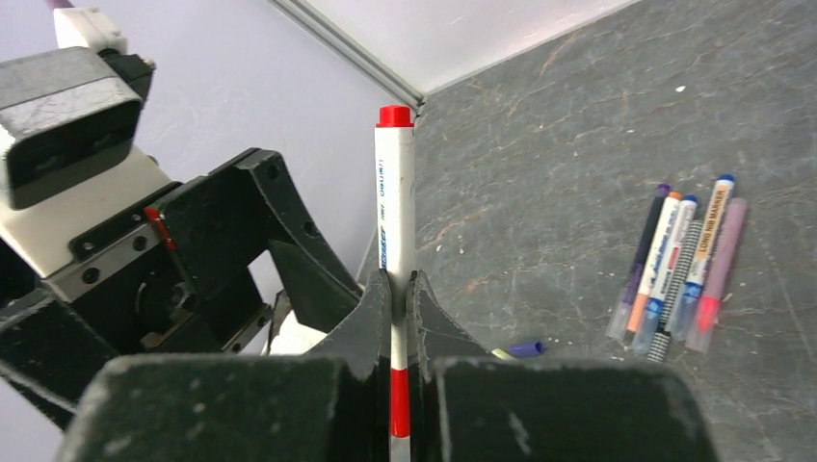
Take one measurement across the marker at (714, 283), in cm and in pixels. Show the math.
Real size: about 11.8 cm
Opposite edges: (695, 349), (741, 198)
Size in the image = sqrt((741 - 695)^2 + (349 - 198)^2) = 158 px
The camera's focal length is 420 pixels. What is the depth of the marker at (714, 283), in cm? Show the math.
Depth = focal length * real size / size in the image = 420 * 11.8 / 158 = 31.4 cm
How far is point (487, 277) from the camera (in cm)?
48.4
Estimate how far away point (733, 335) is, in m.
0.28
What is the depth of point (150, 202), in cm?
17.0
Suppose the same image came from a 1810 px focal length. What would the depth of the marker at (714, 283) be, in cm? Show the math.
Depth = focal length * real size / size in the image = 1810 * 11.8 / 158 = 135.2 cm
